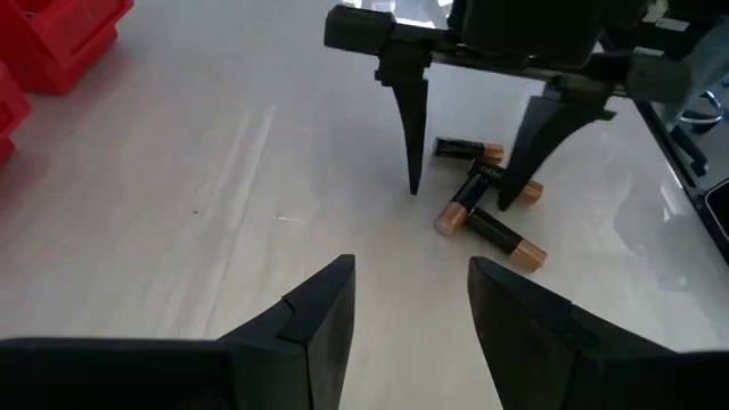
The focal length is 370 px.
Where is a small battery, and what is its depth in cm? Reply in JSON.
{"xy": [527, 256], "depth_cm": 20.8}
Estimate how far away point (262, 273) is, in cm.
19.2
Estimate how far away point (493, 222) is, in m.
0.218
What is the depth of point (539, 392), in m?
0.067
